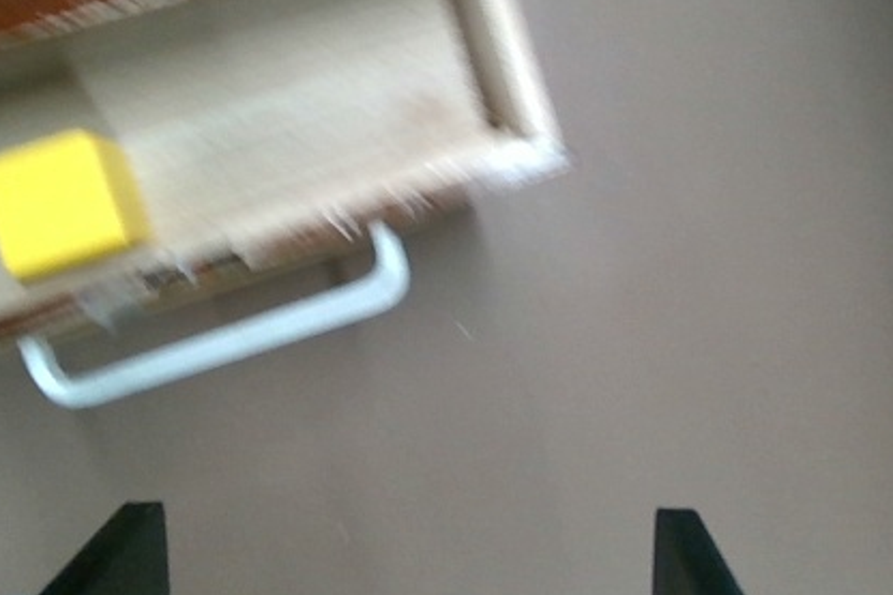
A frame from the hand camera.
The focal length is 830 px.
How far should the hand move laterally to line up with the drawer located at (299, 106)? 2.7 in to the left
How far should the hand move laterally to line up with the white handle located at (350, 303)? 1.7 in to the left
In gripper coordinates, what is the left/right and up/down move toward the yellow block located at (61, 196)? 6.0 in to the left, 2.0 in up
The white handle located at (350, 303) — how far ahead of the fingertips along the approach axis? 8.3 in
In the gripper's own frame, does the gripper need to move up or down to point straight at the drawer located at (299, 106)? up
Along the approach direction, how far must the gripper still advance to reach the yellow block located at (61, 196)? 7.0 in
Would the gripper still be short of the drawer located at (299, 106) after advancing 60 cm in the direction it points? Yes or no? no
